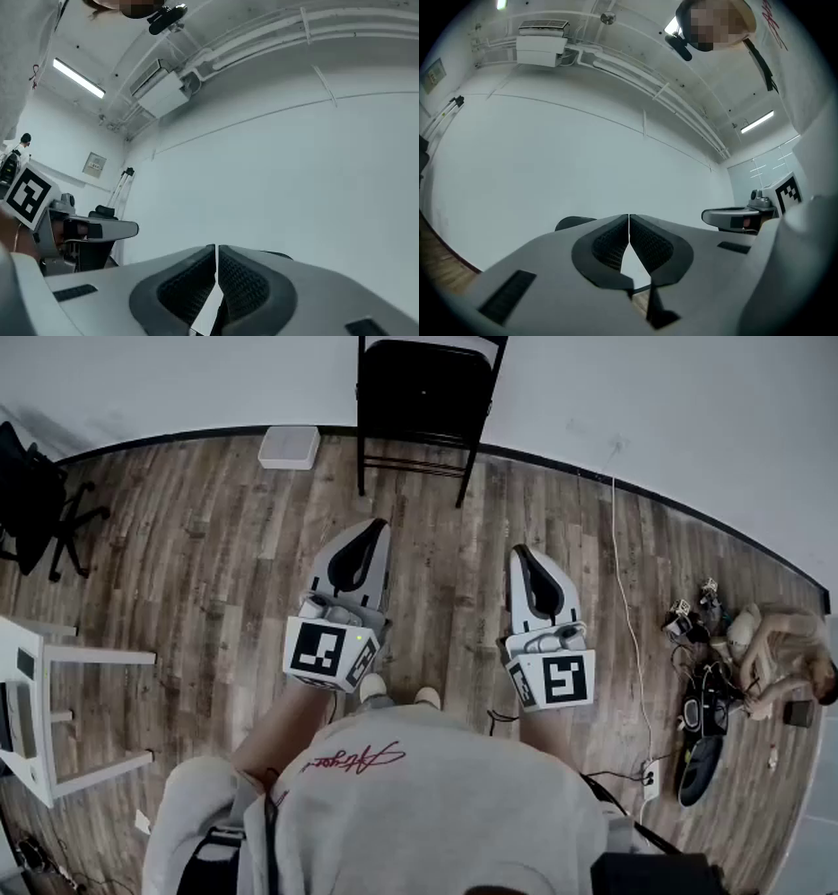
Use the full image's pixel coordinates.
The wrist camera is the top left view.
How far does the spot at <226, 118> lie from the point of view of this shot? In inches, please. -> 58.0 in
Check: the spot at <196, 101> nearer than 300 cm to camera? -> yes
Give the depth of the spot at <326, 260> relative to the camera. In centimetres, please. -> 50.7 cm
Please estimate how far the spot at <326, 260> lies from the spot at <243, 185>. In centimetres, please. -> 74.9 cm
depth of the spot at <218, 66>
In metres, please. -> 1.403 m
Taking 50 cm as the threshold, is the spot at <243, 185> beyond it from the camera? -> yes
